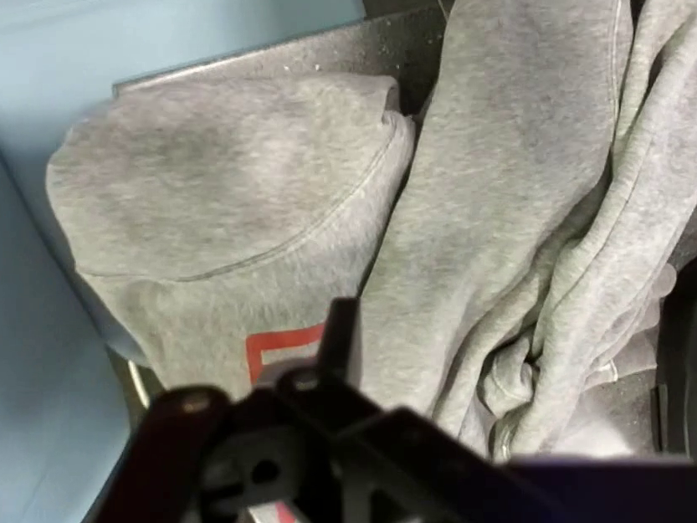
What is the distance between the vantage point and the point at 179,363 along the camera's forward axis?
38.7 centimetres

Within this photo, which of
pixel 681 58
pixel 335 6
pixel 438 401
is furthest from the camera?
pixel 335 6

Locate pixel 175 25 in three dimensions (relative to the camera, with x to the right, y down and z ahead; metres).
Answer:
(-0.180, -0.248, 0.661)

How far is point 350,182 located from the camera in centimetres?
32.7

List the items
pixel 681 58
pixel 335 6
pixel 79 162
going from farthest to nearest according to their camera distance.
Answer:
pixel 335 6
pixel 681 58
pixel 79 162

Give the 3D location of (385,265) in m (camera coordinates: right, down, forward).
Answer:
(0.022, 0.002, 0.365)

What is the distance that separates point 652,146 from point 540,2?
0.11 metres

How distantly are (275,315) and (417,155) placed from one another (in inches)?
4.88

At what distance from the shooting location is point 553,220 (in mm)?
354

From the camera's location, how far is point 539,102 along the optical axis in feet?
1.07

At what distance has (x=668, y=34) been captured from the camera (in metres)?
0.35

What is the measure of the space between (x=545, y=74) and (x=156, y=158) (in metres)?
0.21

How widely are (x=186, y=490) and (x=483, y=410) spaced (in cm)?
38.2

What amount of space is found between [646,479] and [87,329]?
0.69 meters

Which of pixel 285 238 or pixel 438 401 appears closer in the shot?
pixel 285 238

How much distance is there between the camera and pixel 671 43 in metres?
0.35

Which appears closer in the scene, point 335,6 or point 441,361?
point 441,361

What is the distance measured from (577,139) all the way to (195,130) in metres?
0.21

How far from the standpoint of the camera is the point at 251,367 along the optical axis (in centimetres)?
36.9

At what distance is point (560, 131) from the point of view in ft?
1.10

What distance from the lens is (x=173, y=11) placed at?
65.8cm

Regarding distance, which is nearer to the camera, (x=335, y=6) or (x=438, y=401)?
(x=438, y=401)

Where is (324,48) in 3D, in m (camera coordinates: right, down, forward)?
(-0.013, -0.122, 0.355)
